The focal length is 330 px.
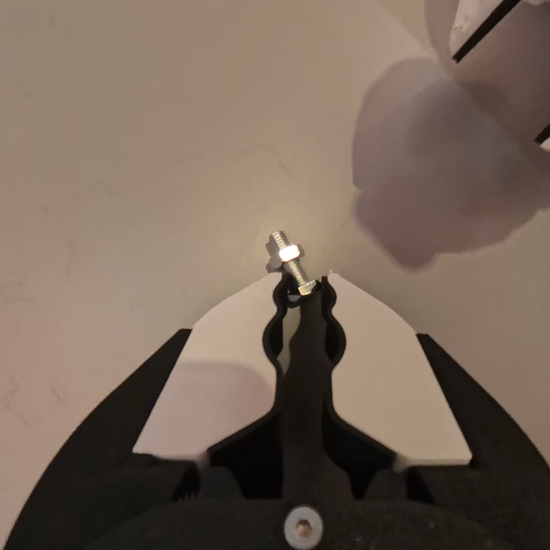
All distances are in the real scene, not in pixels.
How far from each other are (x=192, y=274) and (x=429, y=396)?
106mm

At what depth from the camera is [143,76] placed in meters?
0.155

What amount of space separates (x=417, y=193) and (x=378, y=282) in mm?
50

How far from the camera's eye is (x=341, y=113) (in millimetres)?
163

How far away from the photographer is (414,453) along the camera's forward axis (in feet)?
0.193

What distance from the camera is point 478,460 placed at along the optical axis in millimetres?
57

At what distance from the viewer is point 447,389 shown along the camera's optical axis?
2.84 inches

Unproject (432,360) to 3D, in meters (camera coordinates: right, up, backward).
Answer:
(0.041, -0.022, -0.080)

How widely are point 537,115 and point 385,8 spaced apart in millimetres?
100

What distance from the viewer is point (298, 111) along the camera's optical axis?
160 mm

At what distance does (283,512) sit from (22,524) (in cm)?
4.2

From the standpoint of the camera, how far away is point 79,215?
0.470 ft

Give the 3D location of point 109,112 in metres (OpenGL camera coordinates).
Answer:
(-0.067, 0.066, -0.151)

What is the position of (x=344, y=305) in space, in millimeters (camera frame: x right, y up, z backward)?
(23, -10, -104)

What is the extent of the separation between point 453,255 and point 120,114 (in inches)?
6.45

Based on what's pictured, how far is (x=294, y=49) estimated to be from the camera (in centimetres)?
16.5

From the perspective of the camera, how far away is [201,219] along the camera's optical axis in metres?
0.148

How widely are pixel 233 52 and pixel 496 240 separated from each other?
157 millimetres
